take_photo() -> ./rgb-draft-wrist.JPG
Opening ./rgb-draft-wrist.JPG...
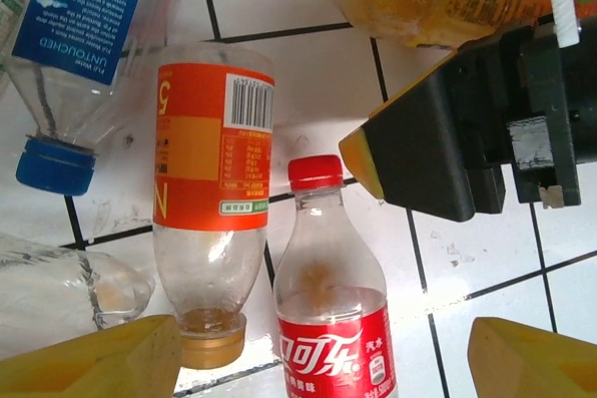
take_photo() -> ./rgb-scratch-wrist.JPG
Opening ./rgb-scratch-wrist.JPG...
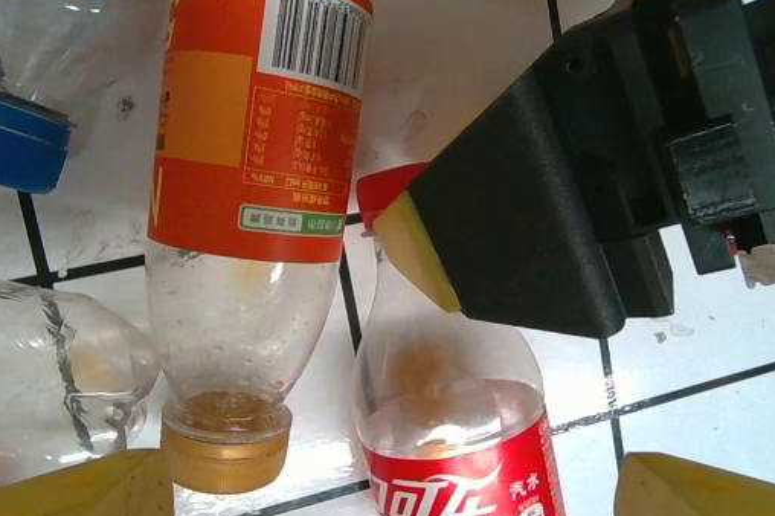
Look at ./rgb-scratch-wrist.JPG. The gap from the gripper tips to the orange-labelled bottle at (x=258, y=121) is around 9.8 cm.
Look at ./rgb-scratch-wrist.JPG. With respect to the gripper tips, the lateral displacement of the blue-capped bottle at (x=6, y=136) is 10.2 cm to the left.
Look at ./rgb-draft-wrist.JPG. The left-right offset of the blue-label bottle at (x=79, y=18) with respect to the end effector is 10.5 cm to the left.
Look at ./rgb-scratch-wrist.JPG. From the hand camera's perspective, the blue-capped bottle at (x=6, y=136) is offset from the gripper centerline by 3.1 cm up.
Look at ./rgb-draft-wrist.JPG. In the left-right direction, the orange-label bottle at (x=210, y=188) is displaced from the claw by 5.1 cm to the left.
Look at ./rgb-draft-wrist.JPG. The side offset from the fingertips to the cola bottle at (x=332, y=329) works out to 0.5 cm to the right.
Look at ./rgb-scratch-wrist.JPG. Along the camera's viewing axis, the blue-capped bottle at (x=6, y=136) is 15.9 cm out.
